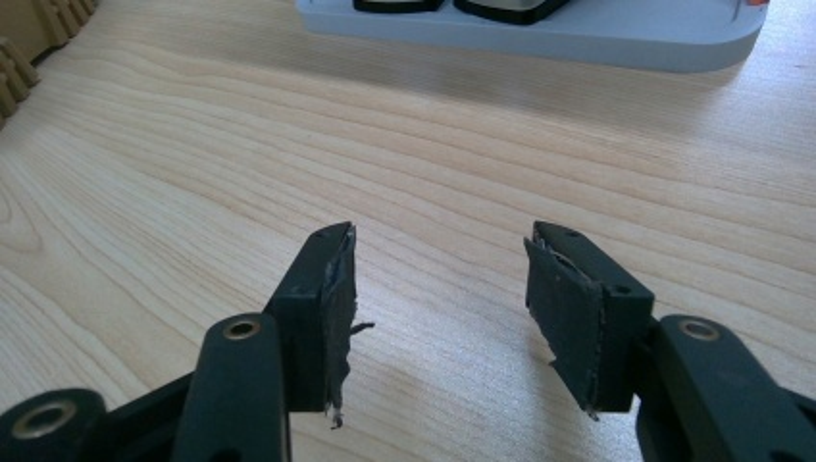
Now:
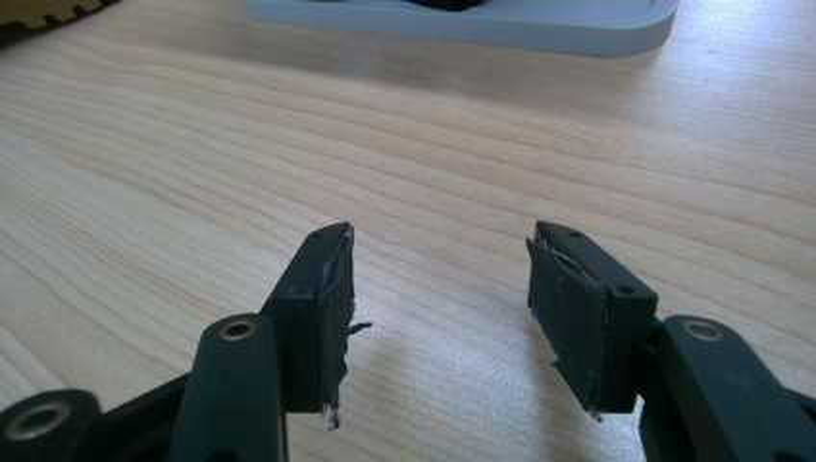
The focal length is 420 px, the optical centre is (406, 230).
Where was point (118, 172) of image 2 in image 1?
[189, 182]
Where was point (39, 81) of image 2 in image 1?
[109, 92]
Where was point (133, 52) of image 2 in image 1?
[196, 64]
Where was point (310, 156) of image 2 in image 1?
[380, 171]
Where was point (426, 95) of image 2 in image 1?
[494, 110]
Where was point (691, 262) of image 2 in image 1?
[795, 293]
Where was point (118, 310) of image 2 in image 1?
[198, 321]
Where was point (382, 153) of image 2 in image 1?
[452, 169]
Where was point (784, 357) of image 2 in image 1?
out of view
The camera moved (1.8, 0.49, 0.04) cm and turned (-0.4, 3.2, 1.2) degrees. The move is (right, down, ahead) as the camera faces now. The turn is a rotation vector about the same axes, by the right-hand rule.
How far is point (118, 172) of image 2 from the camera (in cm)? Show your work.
Match in image 1: (189, 182)
Lens distortion: small
Corrected for the turn = (189, 182) rotated by (0.4, -3.2, -1.2) degrees = (157, 182)
Shift in x = 157 - 118 = 39 px
Pixels from centre = 157 - 406 = -249 px
Depth = (focal length × move right - pixels from centre × move ahead) / shift = (420 × 1.8 - (-249) × 0.04) / 39 = (756 - (-9.96)) / 39 = 765.96 / 39 = 19.6 cm
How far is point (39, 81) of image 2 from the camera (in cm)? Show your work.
Match in image 1: (109, 92)
Lens distortion: small
Corrected for the turn = (109, 92) rotated by (0.4, -3.2, -1.2) degrees = (69, 90)
Shift in x = 69 - 39 = 30 px
Pixels from centre = 69 - 406 = -337 px
Depth = (focal length × move right - pixels from centre × move ahead) / shift = (420 × 1.8 - (-337) × 0.04) / 30 = (756 - (-13.48)) / 30 = 769.48 / 30 = 25.6 cm
